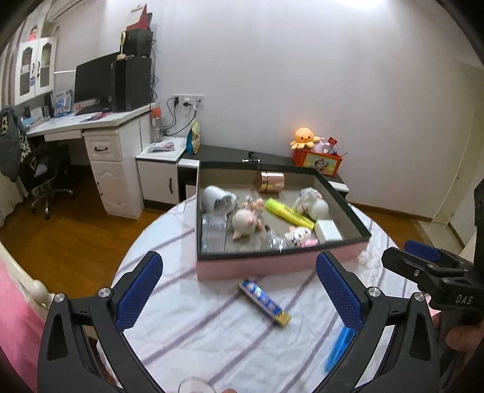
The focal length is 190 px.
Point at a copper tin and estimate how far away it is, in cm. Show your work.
Pixel: (271, 180)
Edge pixels: (269, 192), (270, 172)
Size in pixels = sqrt((270 - 269)^2 + (192 - 172)^2) = 20 px
True size: about 4.4 cm
Depth = focal length * true size / size in pixels = 190 * 4.4 / 20 = 41.8 cm
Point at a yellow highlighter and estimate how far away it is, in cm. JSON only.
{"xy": [289, 212], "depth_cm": 33.8}
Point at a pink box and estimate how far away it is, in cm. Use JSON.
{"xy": [266, 266], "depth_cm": 22.7}
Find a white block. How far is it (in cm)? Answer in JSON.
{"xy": [328, 230], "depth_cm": 29.6}
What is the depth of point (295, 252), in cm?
22.2
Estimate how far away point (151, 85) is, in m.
1.11
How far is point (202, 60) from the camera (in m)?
1.02
